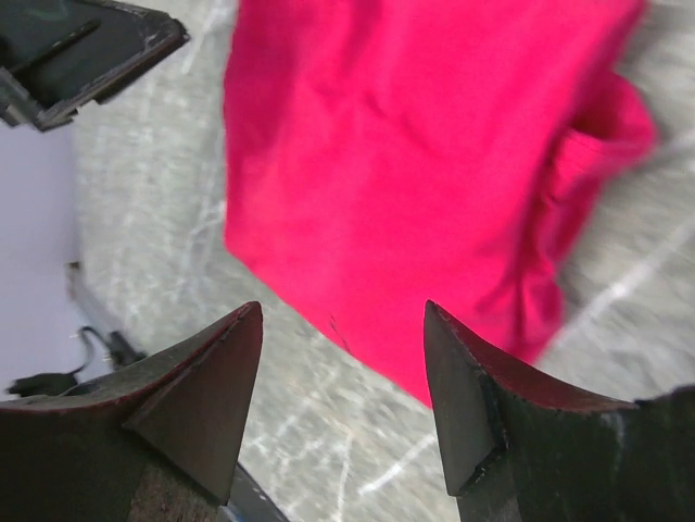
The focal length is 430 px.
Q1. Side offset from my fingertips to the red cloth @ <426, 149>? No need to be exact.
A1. Roughly 4 cm right for the red cloth @ <426, 149>.

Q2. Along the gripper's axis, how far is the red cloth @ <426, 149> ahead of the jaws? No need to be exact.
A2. About 9 cm.

